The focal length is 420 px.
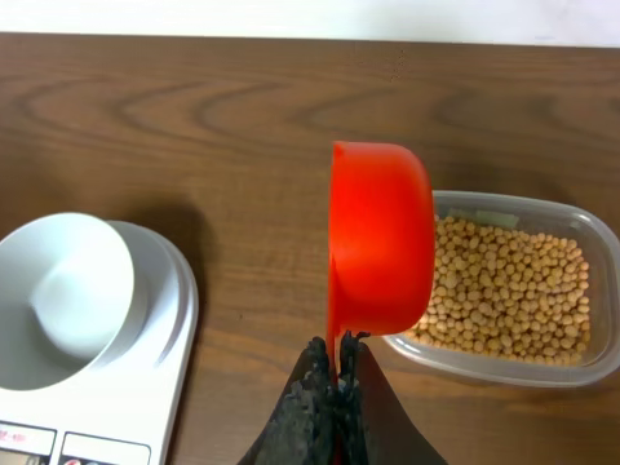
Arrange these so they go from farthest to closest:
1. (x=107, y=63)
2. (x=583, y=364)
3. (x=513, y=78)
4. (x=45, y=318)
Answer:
(x=107, y=63)
(x=513, y=78)
(x=45, y=318)
(x=583, y=364)

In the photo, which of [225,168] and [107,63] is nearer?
[225,168]

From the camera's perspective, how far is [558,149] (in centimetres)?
37.4

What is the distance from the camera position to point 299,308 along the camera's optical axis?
345 millimetres

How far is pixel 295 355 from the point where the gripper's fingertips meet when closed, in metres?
0.244

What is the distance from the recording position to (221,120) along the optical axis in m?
0.426

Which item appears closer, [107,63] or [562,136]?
[562,136]

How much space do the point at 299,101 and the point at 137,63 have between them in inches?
7.61

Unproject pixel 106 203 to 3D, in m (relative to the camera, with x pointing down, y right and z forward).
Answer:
(-0.028, -0.193, 0.403)

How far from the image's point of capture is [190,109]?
436 millimetres

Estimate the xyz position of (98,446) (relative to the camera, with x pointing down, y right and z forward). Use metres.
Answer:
(0.152, -0.150, 0.301)

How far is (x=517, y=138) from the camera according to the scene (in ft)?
1.255

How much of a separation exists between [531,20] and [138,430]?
49.0cm

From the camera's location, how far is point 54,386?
0.830 feet

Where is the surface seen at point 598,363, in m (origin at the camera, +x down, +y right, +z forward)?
(0.077, 0.170, 0.239)

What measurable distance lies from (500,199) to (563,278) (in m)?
0.070

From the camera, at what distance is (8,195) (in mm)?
418

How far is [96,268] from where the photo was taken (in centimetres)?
33.2

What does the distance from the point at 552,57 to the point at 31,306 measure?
0.522m

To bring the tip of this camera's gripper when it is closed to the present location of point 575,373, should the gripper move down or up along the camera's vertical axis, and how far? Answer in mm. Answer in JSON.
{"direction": "down", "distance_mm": 49}

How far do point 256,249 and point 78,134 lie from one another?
23.6cm

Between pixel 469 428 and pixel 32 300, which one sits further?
pixel 32 300

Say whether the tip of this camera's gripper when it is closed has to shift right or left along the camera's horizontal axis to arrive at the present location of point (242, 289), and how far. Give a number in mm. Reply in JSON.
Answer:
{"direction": "left", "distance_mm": 60}

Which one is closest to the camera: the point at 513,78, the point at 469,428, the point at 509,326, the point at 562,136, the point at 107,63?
the point at 509,326

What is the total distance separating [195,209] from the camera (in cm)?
39.0

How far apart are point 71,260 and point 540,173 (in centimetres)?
40.1

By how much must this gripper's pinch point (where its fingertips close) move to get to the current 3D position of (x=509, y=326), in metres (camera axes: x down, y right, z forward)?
(0.028, 0.130, 0.179)
